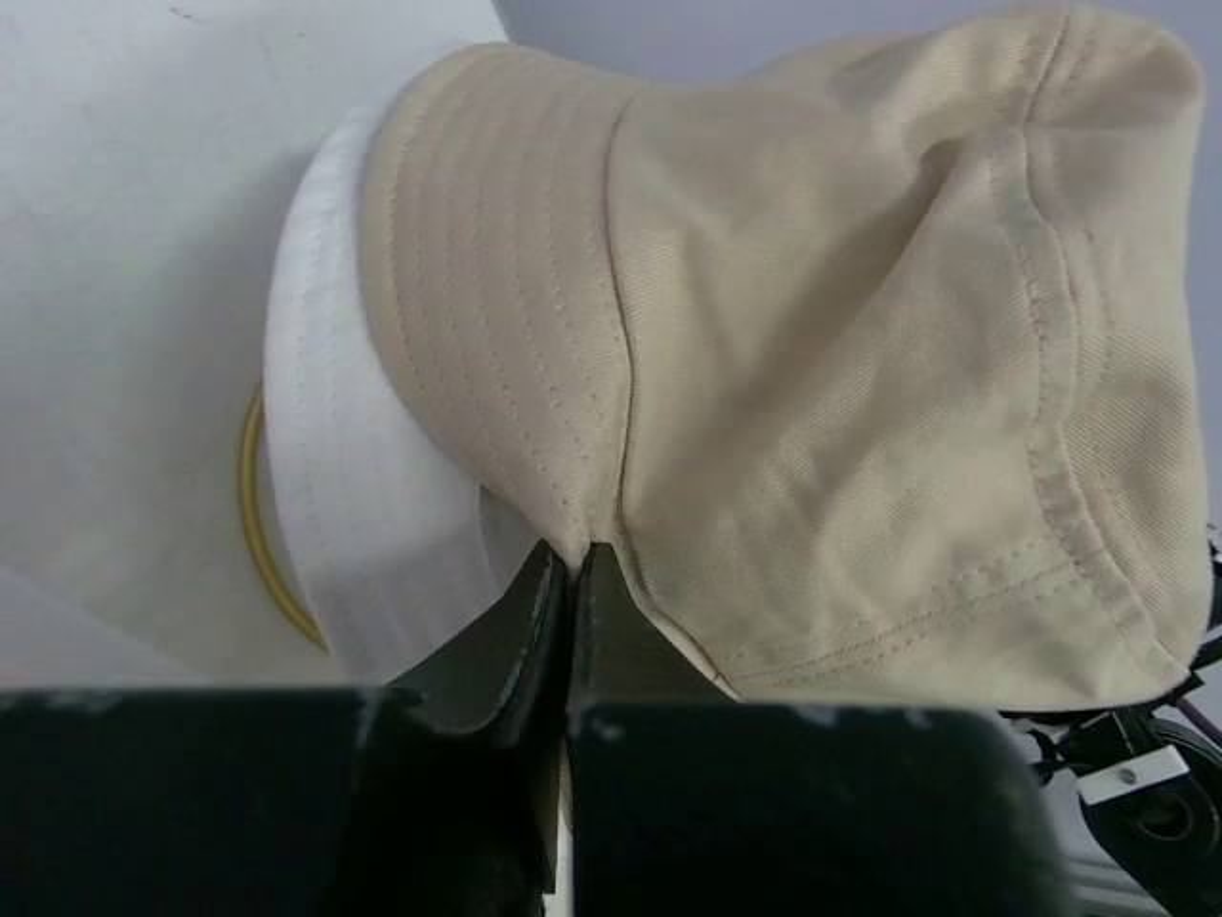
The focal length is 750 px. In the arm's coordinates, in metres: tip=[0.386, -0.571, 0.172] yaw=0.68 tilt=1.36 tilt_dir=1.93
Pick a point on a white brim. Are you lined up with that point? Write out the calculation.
White brim: pixel (401, 549)
Going straight down, the gripper lands at: (201, 598)
Error right in the picture ~ -0.021 m (measured in the arm's xy plane; from this camera angle, the point appears right of the landing spot)
Error up in the picture ~ 0.001 m
Picture right, in the arm's axes = (cos(yaw), sin(yaw)) = (cos(0.68), sin(0.68)) = (0.778, 0.629)
Picture up, in the arm's axes = (-sin(yaw), cos(yaw)) = (-0.629, 0.778)
Move = error right * picture right + error up * picture up = -0.021 * (0.778, 0.629) + 0.001 * (-0.629, 0.778) = (-0.017, -0.012) m
New position = tip + move = (0.386, -0.571) + (-0.017, -0.012) = (0.369, -0.583) m
Length of the move = sqrt((-0.017)**2 + (-0.012)**2) = 0.021 m
Lined up (within 0.02 m)? 0.021 >= 0.02, so no
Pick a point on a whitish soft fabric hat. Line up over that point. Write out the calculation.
Whitish soft fabric hat: pixel (821, 333)
Going straight down, the gripper lands at: (201, 598)
Error right in the picture ~ 0.024 m
Error up in the picture ~ 0.047 m
Picture right, in the arm's axes = (cos(yaw), sin(yaw)) = (cos(0.68), sin(0.68)) = (0.778, 0.629)
Picture up, in the arm's axes = (-sin(yaw), cos(yaw)) = (-0.629, 0.778)
Move = error right * picture right + error up * picture up = 0.024 * (0.778, 0.629) + 0.047 * (-0.629, 0.778) = (-0.011, 0.052) m
New position = tip + move = (0.386, -0.571) + (-0.011, 0.052) = (0.375, -0.519) m
Length of the move = sqrt((-0.011)**2 + 0.052**2) = 0.053 m
Lined up to begin with (within 0.02 m)? 0.053 >= 0.02, so no
